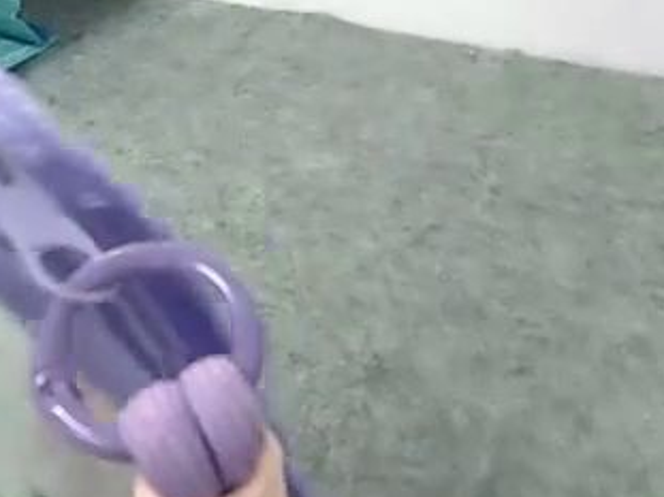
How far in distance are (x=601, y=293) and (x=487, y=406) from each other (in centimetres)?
6.9

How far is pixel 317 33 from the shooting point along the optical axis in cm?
52.2

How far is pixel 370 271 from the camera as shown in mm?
376

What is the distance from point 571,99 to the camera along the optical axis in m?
0.455

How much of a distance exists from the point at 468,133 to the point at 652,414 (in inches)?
6.78

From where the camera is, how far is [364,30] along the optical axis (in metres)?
0.520

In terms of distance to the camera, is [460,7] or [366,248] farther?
[460,7]

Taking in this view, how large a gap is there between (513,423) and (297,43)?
10.68 inches

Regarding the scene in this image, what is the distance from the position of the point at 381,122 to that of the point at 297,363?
6.05 inches

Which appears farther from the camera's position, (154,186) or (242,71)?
(242,71)

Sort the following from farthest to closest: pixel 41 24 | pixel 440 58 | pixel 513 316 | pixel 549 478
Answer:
pixel 41 24 > pixel 440 58 > pixel 513 316 > pixel 549 478

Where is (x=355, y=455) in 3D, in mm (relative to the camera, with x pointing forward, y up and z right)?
(308, -67, 8)

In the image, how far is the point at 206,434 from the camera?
103 mm

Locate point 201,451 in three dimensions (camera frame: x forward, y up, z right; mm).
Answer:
(103, -22, -14)

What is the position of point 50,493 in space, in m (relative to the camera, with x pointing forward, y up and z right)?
(0.301, -0.079, -0.091)

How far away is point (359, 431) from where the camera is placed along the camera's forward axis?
0.316 metres

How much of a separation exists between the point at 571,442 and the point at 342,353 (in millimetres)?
85

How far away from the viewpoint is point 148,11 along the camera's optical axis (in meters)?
0.560

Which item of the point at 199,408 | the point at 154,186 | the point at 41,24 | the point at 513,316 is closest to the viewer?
the point at 199,408

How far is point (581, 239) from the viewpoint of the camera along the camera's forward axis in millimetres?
380

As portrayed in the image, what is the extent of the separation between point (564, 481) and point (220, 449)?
0.216 meters

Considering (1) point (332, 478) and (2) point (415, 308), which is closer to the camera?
(1) point (332, 478)

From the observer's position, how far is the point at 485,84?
0.471 m
